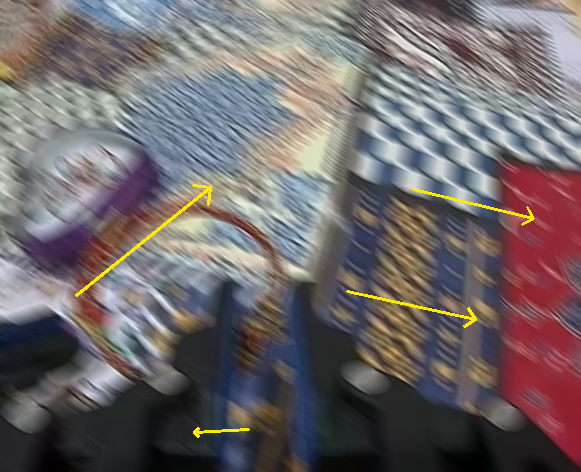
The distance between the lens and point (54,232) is 8.7 inches.
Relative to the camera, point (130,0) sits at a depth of 18.4 inches.
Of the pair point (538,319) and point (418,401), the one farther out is point (538,319).
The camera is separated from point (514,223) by 8.8 inches.
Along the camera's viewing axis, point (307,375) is 3.3 inches out.
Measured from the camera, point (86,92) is 14.5 inches away.
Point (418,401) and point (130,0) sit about 21.6 inches from each other.
